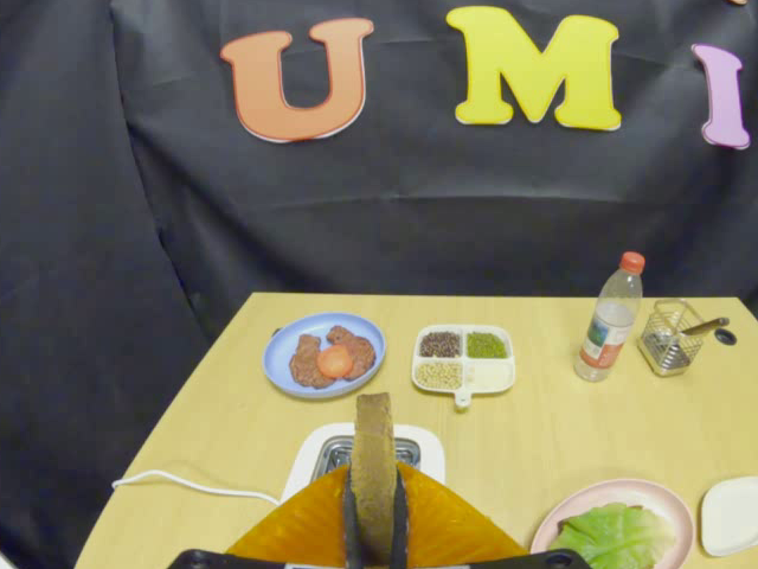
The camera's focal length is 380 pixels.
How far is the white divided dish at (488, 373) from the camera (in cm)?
61.2
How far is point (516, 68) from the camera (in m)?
0.614
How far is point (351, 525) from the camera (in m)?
0.091
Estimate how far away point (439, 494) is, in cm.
11.2
